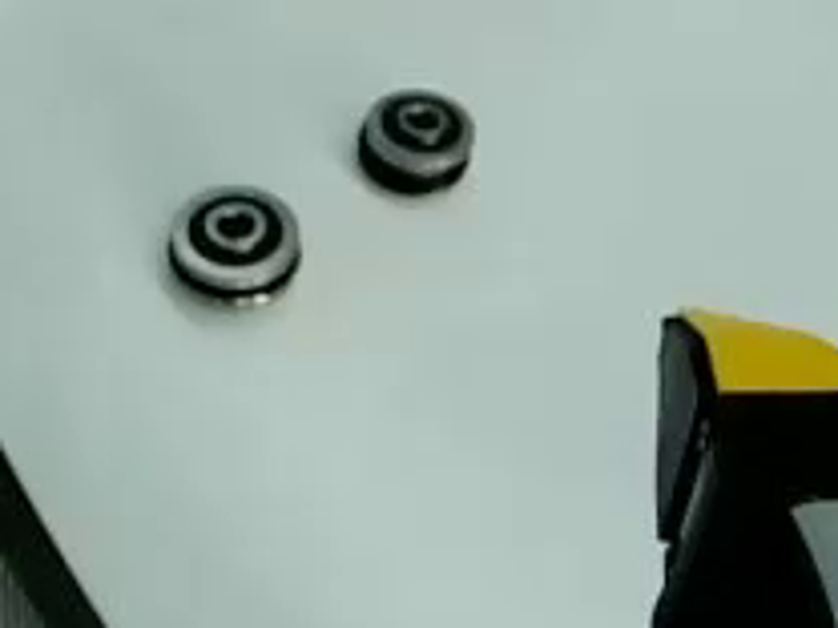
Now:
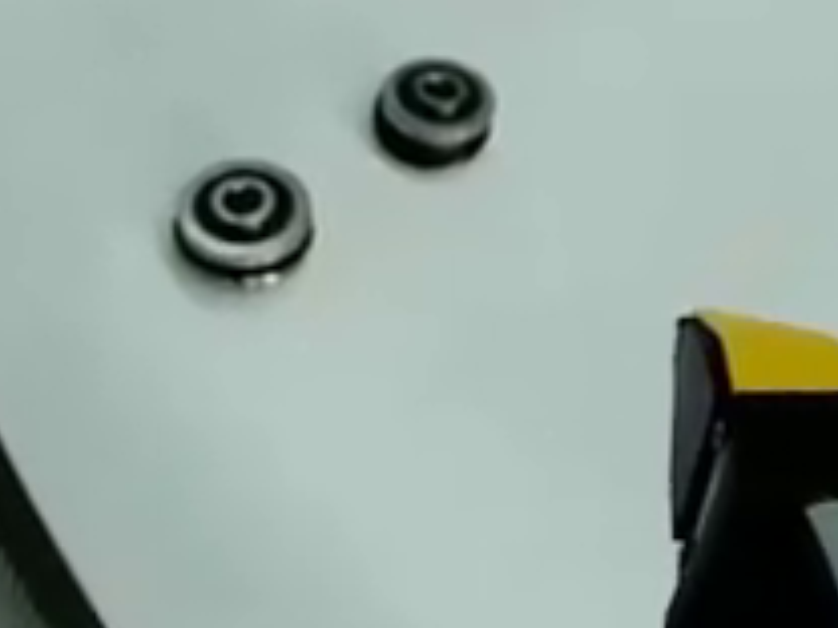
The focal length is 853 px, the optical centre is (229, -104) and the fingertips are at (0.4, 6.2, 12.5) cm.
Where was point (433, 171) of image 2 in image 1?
[415, 197]
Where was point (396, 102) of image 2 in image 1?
[380, 132]
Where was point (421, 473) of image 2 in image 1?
[407, 487]
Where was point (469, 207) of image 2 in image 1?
[450, 232]
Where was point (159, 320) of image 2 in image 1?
[152, 339]
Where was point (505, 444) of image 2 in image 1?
[488, 460]
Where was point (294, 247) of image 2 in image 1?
[282, 270]
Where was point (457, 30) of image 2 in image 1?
[438, 57]
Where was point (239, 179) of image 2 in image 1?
[231, 204]
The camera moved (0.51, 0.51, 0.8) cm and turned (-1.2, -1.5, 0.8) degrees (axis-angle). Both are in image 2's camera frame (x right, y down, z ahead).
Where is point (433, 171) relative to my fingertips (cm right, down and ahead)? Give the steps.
In image 1: (415, 197)
Lens distortion: too large to triangulate
Depth ≈ 28.4 cm
Right of the camera ≈ 7.2 cm
Down from the camera ≈ 9.7 cm
From the fingertips = (right, down, depth) − fingertips = (7.2, 9.7, 28.4) − (0.4, 6.2, 12.5) = (6.8, 3.5, 15.9) cm
Would the fingertips close on that exact spot? no
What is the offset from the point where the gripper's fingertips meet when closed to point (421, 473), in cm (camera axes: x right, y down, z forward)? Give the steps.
In image 1: (407, 487)
Lens distortion: too large to triangulate
Depth ≈ 18.5 cm
Right of the camera ≈ 5.1 cm
Down from the camera ≈ 15.3 cm
From the fingertips = (right, down, depth) − fingertips = (5.1, 15.3, 18.5) − (0.4, 6.2, 12.5) = (4.7, 9.1, 6.0) cm
Would the fingertips close on that exact spot? no
